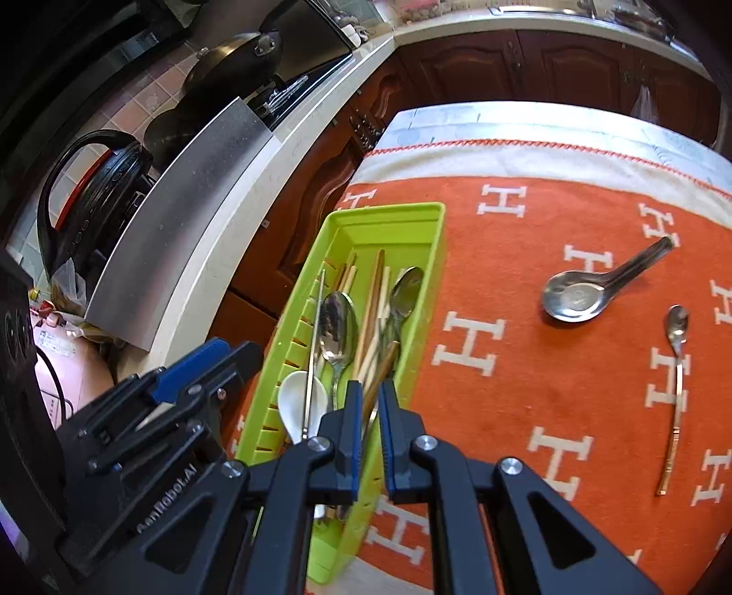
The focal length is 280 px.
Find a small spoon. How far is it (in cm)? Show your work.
Position in the image: (339, 327)
Edge pixels: (321, 351), (354, 351)
Size in the image = 354 − 321 = 33 px
True size ≈ 2.9 cm
Distance = focal length × true size ÷ size in the image = 280 × 2.9 ÷ 33 = 24.6 cm
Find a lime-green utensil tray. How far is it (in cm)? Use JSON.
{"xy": [407, 232], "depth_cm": 24.6}
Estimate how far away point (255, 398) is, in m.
0.207
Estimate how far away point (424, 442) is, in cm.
7.6
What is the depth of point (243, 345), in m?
0.134
